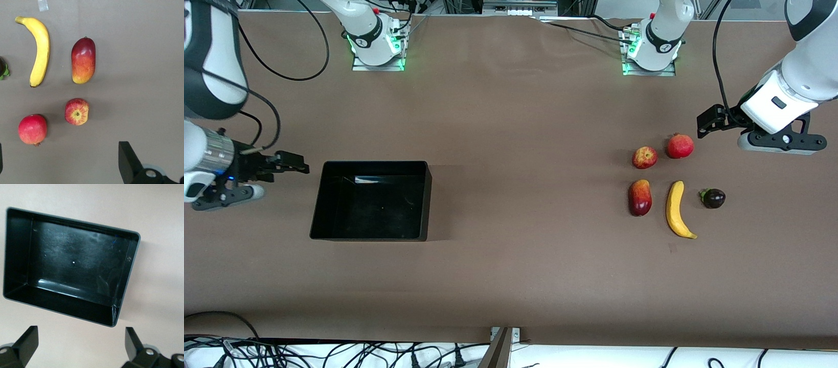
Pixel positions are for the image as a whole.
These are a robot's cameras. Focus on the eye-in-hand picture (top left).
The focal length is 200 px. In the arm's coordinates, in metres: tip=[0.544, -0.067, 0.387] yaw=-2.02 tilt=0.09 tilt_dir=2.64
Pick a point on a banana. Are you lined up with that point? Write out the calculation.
Banana: pixel (40, 49)
Spot straight below the gripper: (70, 69)
Error right in the picture ~ -0.076 m
Error up in the picture ~ 0.058 m
Picture right, in the arm's axes = (cos(yaw), sin(yaw)) = (cos(-2.02), sin(-2.02)) = (-0.434, -0.901)
Picture up, in the arm's axes = (-sin(yaw), cos(yaw)) = (0.901, -0.434)
Move = error right * picture right + error up * picture up = -0.076 * (-0.434, -0.901) + 0.058 * (0.901, -0.434) = (0.085, 0.043) m
New position = tip + move = (0.544, -0.067) + (0.085, 0.043) = (0.629, -0.024) m
Distance to move = sqrt(0.085**2 + 0.043**2) = 0.095 m
Lined up (within 0.02 m)? 0.095 >= 0.02, so no
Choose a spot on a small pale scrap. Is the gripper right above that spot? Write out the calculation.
Small pale scrap: pixel (43, 5)
Spot straight below the gripper: (70, 69)
Error right in the picture ~ -0.069 m
Error up in the picture ~ 0.172 m
Picture right, in the arm's axes = (cos(yaw), sin(yaw)) = (cos(-2.02), sin(-2.02)) = (-0.434, -0.901)
Picture up, in the arm's axes = (-sin(yaw), cos(yaw)) = (0.901, -0.434)
Move = error right * picture right + error up * picture up = -0.069 * (-0.434, -0.901) + 0.172 * (0.901, -0.434) = (0.185, -0.012) m
New position = tip + move = (0.544, -0.067) + (0.185, -0.012) = (0.729, -0.079) m
Distance to move = sqrt(0.185**2 + (-0.012)**2) = 0.185 m
Lined up (within 0.02 m)? 0.185 >= 0.02, so no
